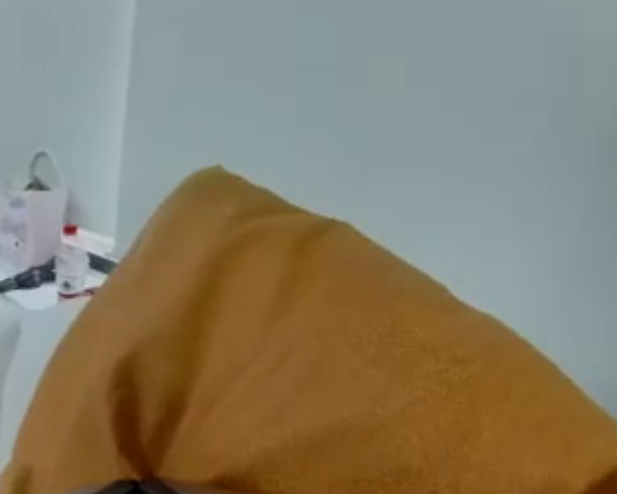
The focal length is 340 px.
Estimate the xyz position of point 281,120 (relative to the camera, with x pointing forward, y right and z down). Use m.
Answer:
(0.590, -0.036, -0.214)

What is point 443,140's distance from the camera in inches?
21.63

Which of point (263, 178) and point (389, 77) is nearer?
point (389, 77)

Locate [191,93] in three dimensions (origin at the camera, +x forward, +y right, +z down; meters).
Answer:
(0.607, -0.196, -0.297)

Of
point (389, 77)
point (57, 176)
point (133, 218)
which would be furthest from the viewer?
point (57, 176)

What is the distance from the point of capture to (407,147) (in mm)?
562

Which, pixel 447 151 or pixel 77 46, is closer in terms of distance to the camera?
pixel 447 151

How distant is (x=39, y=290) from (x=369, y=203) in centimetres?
77.4

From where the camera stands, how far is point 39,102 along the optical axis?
2.442ft

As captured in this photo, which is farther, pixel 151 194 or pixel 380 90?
pixel 151 194

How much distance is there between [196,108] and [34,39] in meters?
0.633

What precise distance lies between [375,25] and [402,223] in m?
0.305

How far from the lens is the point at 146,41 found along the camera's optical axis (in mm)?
599

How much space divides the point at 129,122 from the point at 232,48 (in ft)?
0.850

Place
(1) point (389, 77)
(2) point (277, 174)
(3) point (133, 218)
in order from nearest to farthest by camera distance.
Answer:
(1) point (389, 77) → (2) point (277, 174) → (3) point (133, 218)

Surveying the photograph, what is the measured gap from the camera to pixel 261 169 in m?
0.612

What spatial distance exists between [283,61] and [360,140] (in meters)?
0.179

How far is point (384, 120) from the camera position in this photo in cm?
56.1

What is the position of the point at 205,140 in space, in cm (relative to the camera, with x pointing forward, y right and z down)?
(62.0, -17.9, -20.5)

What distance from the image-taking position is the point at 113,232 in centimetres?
80.4

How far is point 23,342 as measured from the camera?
41.0 cm

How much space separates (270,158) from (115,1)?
56.4cm

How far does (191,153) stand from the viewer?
2.062 ft
